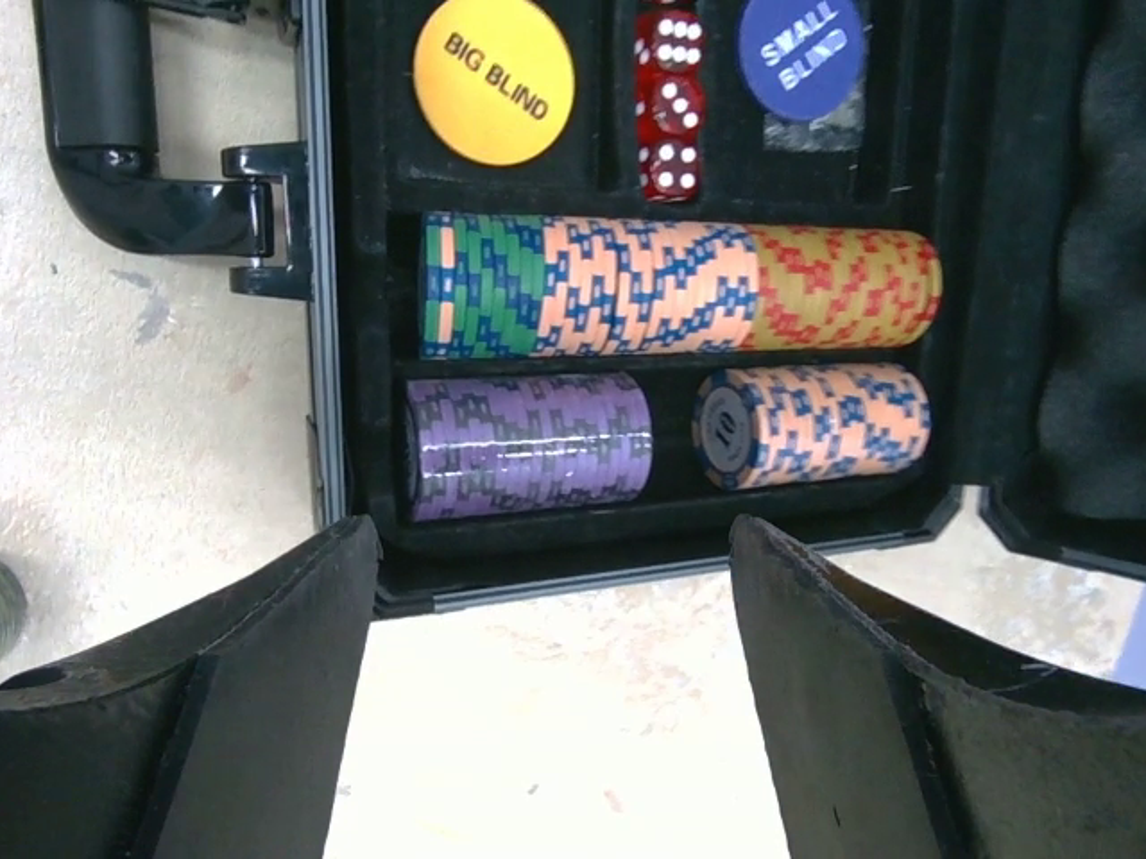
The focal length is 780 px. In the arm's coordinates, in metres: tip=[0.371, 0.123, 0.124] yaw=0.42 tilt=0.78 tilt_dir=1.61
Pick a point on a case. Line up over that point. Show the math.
Case: at (1084, 126)
Spot straight below the gripper: (463, 514)
Error right in the image ≈ 0.197 m
Error up in the image ≈ 0.117 m
Image right, in the arm's axes = (cos(yaw), sin(yaw)) = (cos(0.42), sin(0.42)) = (0.913, 0.408)
Image up, in the arm's axes = (-sin(yaw), cos(yaw)) = (-0.408, 0.913)
Move = error right · image right + error up · image up = 0.197 · (0.913, 0.408) + 0.117 · (-0.408, 0.913) = (0.132, 0.187) m
Goal = tip + move = (0.371, 0.123) + (0.132, 0.187) = (0.503, 0.310) m
Distance to move = √(0.132² + 0.187²) = 0.229 m
Lined up already (within 0.02 m)? 0.229 ≥ 0.02, so no
